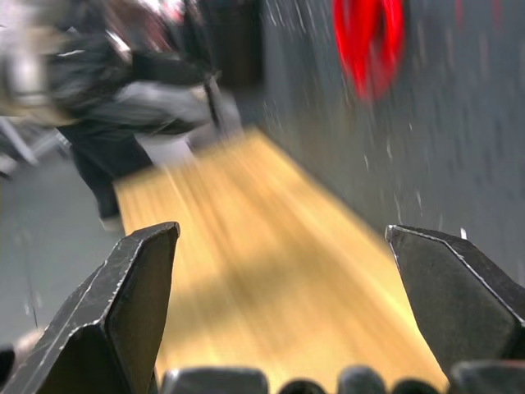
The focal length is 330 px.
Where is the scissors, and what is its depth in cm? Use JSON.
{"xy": [369, 41], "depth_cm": 26.6}
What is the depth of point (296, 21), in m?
0.37
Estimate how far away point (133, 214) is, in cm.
50.1
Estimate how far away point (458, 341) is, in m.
0.07
